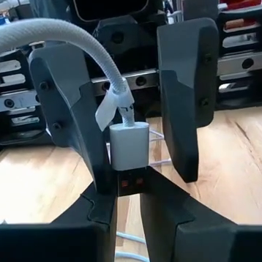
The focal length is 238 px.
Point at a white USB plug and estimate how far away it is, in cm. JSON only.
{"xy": [130, 146], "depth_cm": 8.7}
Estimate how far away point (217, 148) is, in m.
0.388
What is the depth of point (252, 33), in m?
0.135
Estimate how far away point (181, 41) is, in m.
0.110
